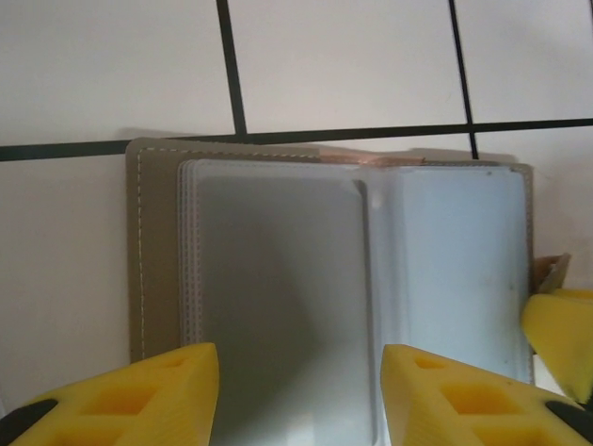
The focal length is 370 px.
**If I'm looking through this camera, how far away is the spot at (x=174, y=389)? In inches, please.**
It's roughly 2.7 in from the lens.

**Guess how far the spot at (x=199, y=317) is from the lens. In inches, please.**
That's 4.0 in.

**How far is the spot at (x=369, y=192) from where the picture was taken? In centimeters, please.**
Somewhere near 12.3 cm.

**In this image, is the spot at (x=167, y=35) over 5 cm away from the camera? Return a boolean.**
True

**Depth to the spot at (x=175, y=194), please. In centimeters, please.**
Roughly 10.5 cm from the viewpoint.

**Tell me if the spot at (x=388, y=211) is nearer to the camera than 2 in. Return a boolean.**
False

